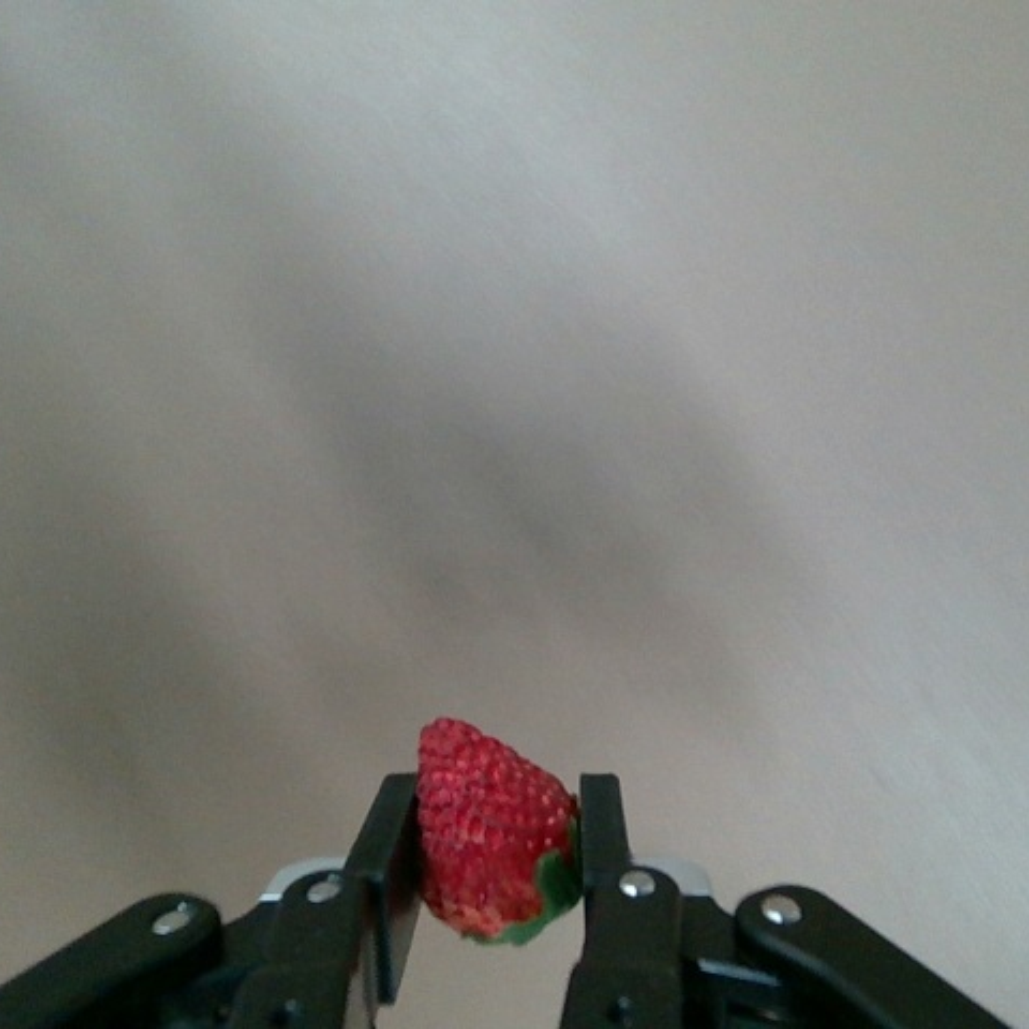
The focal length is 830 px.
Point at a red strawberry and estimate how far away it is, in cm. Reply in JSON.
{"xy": [491, 858], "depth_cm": 13.2}
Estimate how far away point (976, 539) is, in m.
0.230
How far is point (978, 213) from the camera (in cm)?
23.5
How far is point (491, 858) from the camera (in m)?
0.132
